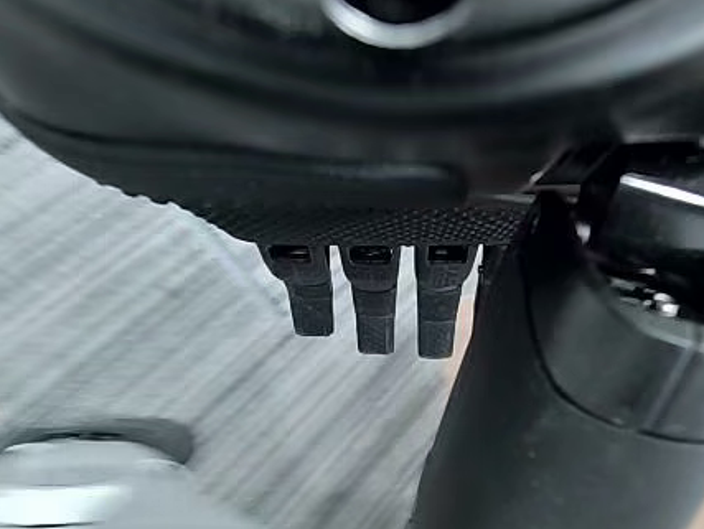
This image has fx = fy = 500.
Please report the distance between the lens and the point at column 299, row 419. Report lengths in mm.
659
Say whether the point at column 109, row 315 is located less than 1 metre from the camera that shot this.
Yes.
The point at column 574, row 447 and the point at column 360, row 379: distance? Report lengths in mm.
666
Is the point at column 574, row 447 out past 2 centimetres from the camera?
Yes.
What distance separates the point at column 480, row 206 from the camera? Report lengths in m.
0.085
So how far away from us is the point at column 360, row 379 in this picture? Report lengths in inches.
27.8
